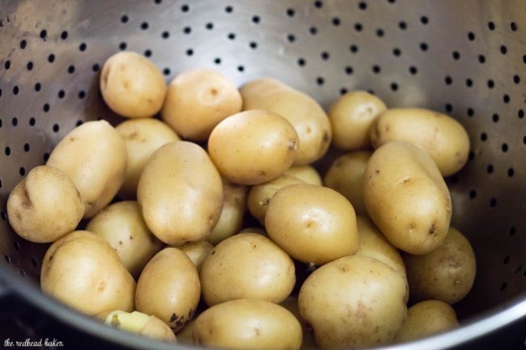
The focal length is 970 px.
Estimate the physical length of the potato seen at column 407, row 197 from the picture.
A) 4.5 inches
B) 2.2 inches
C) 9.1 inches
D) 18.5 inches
B
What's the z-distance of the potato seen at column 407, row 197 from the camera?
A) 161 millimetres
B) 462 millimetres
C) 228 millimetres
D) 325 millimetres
B
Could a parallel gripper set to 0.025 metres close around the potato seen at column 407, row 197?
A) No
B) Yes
A
